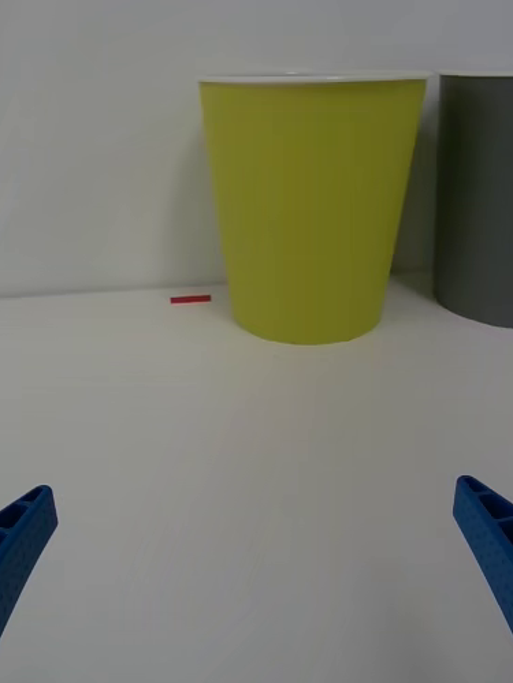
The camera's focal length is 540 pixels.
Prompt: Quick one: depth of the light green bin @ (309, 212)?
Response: 43.9 cm

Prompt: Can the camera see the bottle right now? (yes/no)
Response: No

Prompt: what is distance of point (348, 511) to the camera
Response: 31.9 cm

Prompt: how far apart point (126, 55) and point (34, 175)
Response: 15.6 cm

